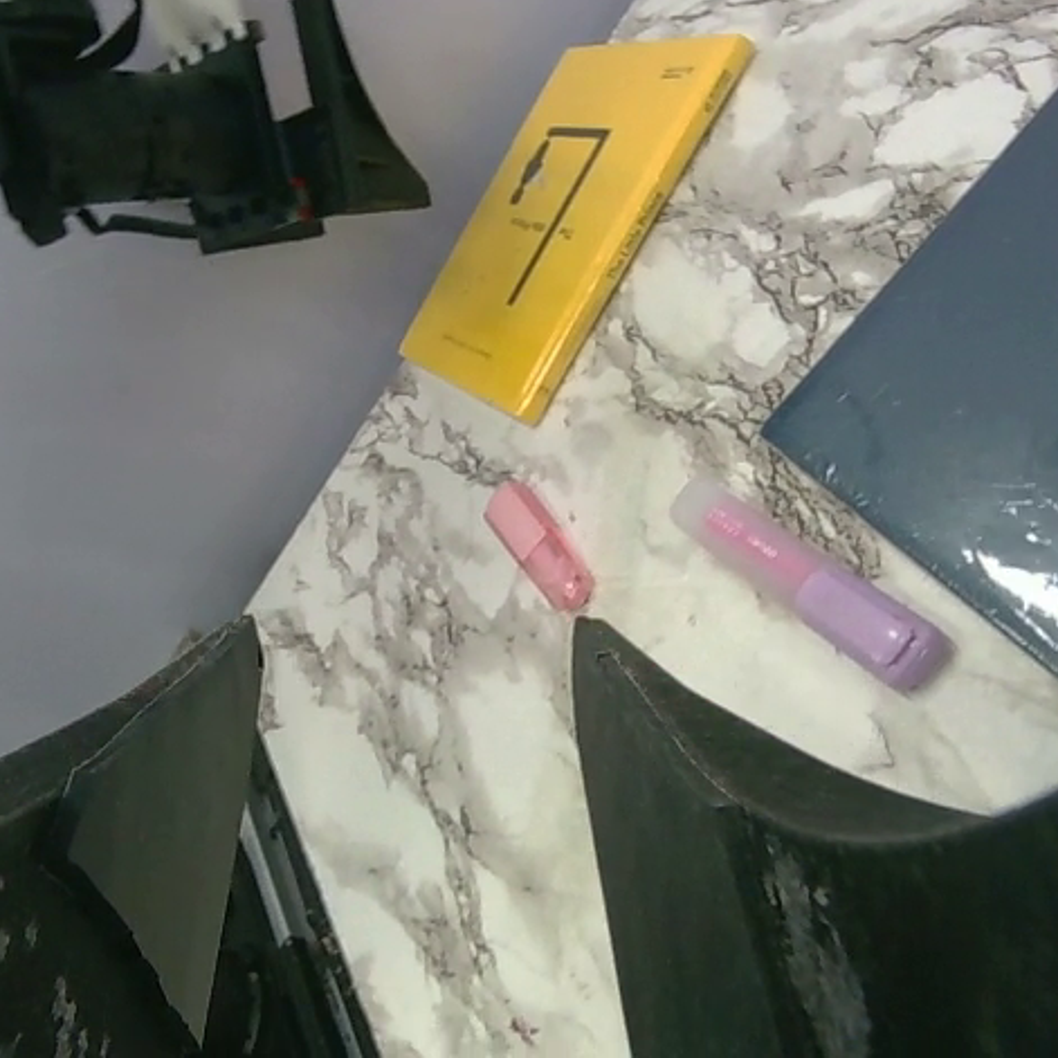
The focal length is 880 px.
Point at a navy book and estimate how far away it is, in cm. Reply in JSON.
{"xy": [1025, 407], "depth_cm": 26.2}
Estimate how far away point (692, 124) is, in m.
0.432
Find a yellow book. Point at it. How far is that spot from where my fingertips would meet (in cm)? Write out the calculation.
Where the fingertips would meet: at (412, 641), depth: about 14.9 cm
Yellow book: at (587, 194), depth: about 47.3 cm
Forward = object depth - fingertip depth = 47.3 - 14.9 = 32.4 cm
Right of the fingertips: about 8.1 cm
Down from the fingertips: about -19.8 cm
Straight-line distance = sqrt(forward^2 + right^2 + down^2) = sqrt(32.4^2 + 8.1^2 + (-19.8)^2) = 38.8 cm
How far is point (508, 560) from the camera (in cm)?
44.3
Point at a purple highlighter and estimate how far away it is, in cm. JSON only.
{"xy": [812, 582], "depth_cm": 29.8}
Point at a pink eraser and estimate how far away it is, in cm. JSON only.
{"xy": [540, 544], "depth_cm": 41.0}
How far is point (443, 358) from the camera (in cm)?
52.5
